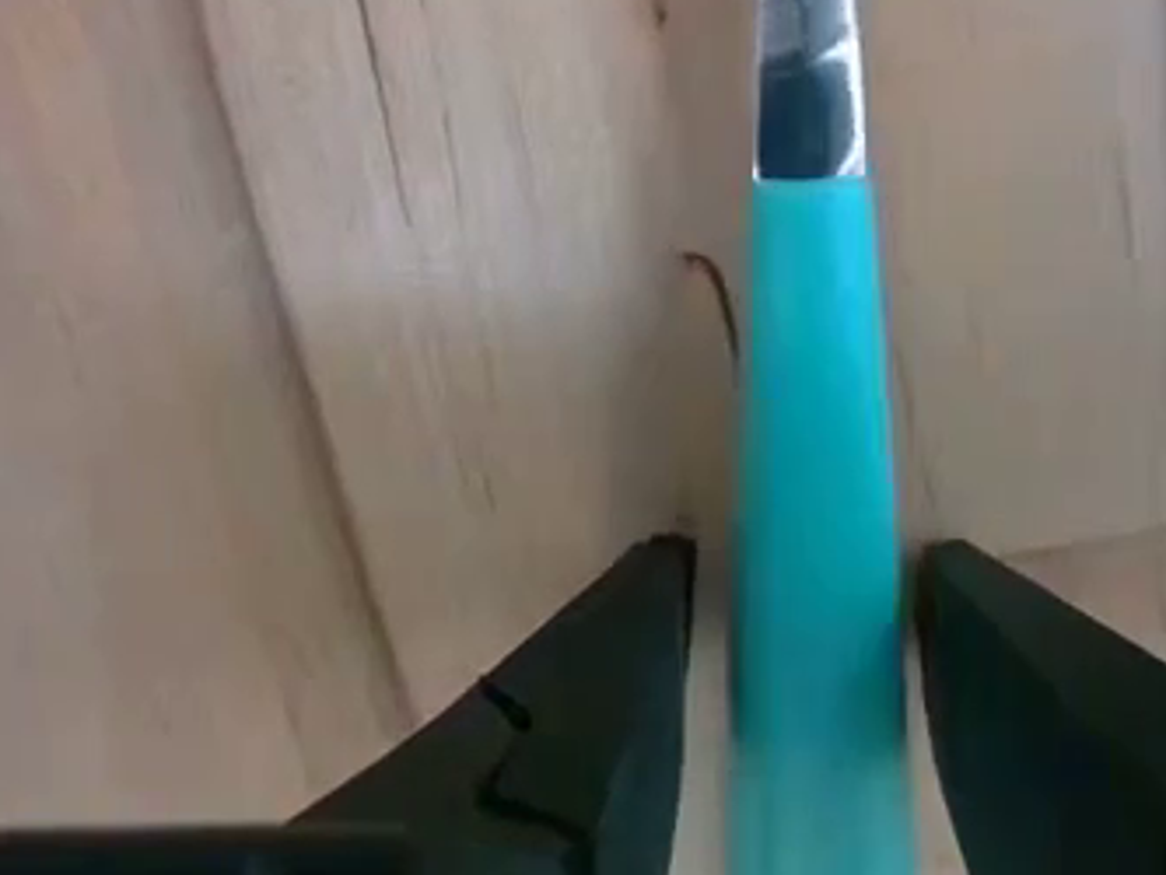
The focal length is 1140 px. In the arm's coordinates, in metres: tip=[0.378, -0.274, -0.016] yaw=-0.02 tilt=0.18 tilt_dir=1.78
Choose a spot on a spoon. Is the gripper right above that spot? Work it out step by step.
Spoon: pixel (807, 134)
Going straight down, the gripper lands at: (829, 601)
Offset right in the image ≈ -0.004 m
Offset up in the image ≈ 0.043 m
Image right, in the arm's axes = (cos(yaw), sin(yaw)) = (cos(-0.02), sin(-0.02)) = (1.000, -0.020)
Image up, in the arm's axes = (-sin(yaw), cos(yaw)) = (0.020, 1.000)
Move = offset right · image right + offset up · image up = -0.004 · (1.000, -0.020) + 0.043 · (0.020, 1.000) = (-0.003, 0.043) m
Goal = tip + move = (0.378, -0.274) + (-0.003, 0.043) = (0.375, -0.231) m
Distance to move = √((-0.003)² + 0.043²) = 0.043 m
Lined up (within 0.02 m)? 0.043 ≥ 0.02, so no
